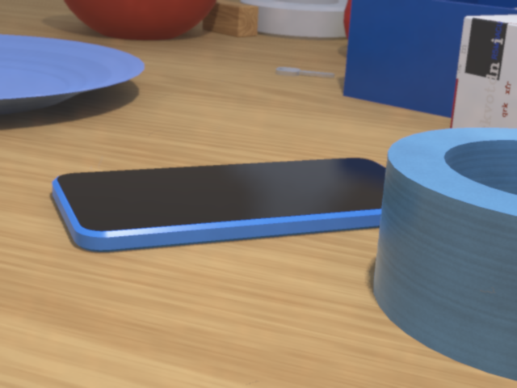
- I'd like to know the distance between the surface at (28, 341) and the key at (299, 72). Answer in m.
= 0.471
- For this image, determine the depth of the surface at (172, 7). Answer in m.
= 0.775
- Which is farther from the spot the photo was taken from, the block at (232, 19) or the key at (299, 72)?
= block
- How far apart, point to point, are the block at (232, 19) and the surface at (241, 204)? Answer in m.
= 0.565
